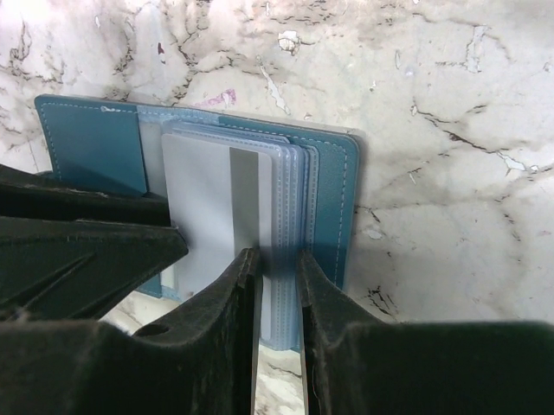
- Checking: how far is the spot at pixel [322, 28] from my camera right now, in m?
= 0.121
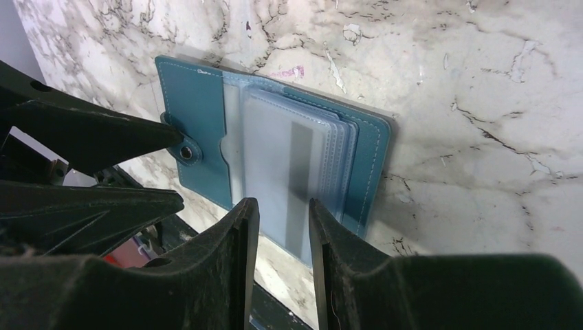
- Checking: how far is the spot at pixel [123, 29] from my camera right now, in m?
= 0.245
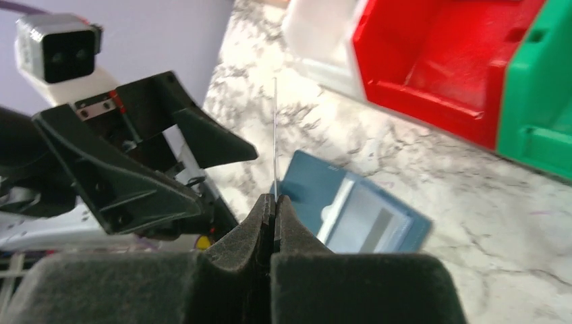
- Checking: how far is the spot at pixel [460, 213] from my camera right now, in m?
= 0.229
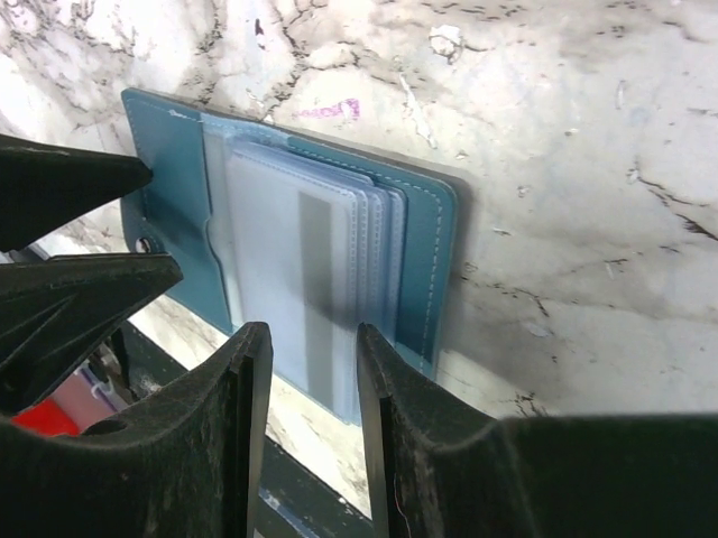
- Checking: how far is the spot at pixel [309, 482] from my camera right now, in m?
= 0.262
